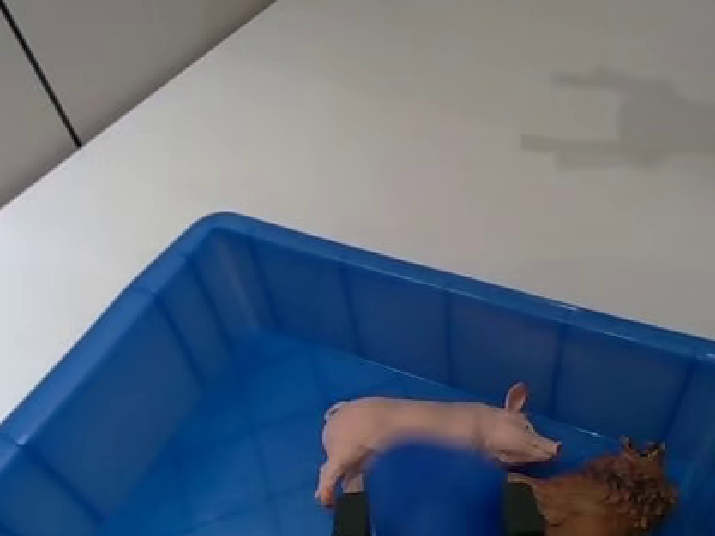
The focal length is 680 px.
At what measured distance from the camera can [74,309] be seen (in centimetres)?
37.1

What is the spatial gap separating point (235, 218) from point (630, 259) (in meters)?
0.202

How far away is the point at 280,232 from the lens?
0.969ft

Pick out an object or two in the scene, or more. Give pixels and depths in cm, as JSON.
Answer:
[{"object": "ribbed blue box", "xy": [122, 384], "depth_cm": 27.6}]

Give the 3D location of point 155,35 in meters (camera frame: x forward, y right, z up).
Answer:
(0.526, -0.151, 0.175)

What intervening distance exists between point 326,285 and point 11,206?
0.822 ft

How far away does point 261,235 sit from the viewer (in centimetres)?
29.5

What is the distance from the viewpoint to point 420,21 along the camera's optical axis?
0.557 meters

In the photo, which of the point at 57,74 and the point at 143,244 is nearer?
the point at 143,244

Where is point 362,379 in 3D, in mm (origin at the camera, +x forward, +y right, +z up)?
(316, 3, -52)

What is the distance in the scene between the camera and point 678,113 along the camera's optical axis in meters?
0.432

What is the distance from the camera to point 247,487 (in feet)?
0.935

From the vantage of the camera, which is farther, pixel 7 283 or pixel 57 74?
pixel 57 74

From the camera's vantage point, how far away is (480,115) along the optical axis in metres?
0.454

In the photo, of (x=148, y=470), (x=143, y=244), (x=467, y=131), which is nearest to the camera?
(x=148, y=470)

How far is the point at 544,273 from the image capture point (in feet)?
1.145

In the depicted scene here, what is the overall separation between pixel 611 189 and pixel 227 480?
0.868 ft

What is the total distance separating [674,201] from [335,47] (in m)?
0.293
